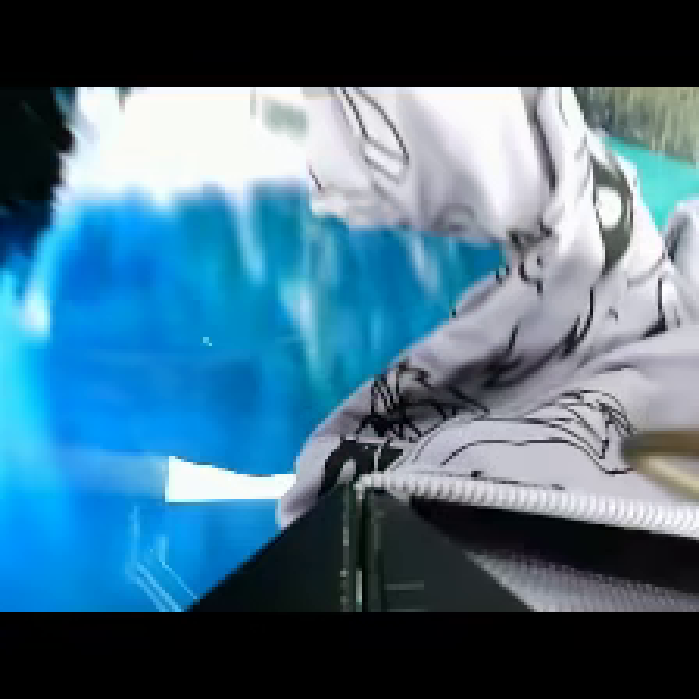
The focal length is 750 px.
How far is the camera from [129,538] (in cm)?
29.2

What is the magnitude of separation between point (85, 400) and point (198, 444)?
1.91 inches

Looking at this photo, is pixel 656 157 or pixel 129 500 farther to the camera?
pixel 656 157

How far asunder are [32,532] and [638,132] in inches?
14.35

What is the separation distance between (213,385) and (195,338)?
0.82 inches

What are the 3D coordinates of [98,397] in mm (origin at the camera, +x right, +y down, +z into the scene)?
(-85, 13, 280)

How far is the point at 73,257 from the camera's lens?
269mm

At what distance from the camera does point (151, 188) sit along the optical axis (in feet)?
0.920

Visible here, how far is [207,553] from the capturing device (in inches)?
12.19

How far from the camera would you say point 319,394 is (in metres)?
0.328

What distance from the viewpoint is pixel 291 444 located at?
0.324 m

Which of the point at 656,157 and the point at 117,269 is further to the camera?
the point at 656,157

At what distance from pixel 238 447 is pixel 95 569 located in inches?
2.85

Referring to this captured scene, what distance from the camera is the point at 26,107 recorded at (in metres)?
0.255

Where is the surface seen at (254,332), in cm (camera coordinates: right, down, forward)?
(-2.9, -1.2, 30.9)

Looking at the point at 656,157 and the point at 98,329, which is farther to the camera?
the point at 656,157

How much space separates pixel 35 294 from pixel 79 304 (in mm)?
15

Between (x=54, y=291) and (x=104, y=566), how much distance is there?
107 mm

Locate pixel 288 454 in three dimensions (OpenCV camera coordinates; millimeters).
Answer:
(-16, 40, 324)

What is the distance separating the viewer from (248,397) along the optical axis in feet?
1.019

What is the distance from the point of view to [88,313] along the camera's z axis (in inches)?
10.81
